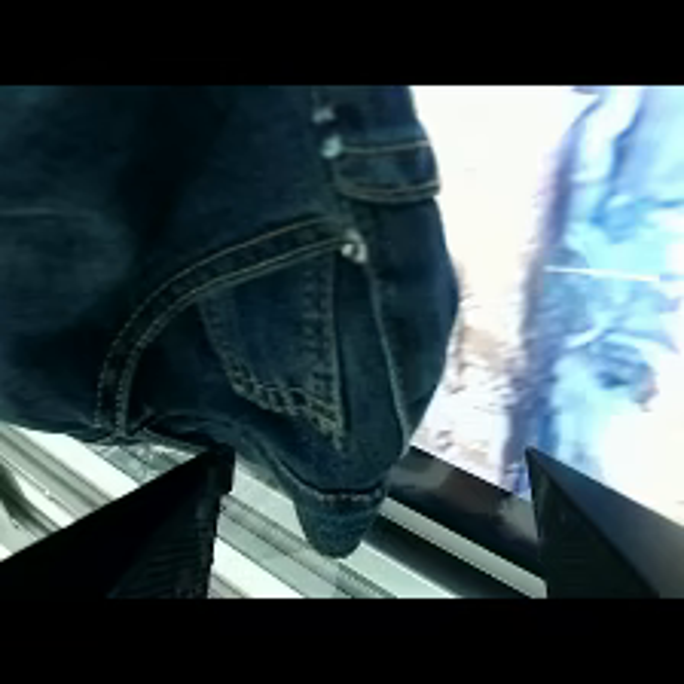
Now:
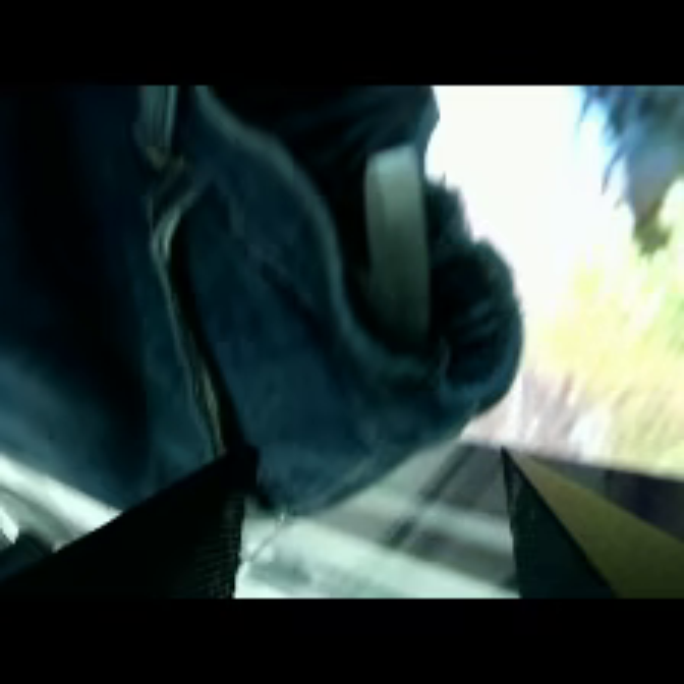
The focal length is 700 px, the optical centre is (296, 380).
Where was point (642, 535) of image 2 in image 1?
on the gripper
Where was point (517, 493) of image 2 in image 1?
on the gripper
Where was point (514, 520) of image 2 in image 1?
on the gripper
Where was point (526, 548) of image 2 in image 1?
on the gripper
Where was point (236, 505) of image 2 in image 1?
on the gripper
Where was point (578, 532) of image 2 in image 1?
on the gripper
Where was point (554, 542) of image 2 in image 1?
on the gripper
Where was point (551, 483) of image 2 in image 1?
on the gripper
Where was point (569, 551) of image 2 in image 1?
on the gripper
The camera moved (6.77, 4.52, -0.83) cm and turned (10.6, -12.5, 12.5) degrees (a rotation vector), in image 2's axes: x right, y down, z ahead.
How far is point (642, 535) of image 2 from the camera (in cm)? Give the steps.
In image 1: it moves with the camera, so can't triangulate
Depth ≈ 11.7 cm
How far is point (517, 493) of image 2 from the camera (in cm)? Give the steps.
In image 1: it moves with the camera, so can't triangulate
Depth ≈ 14.9 cm
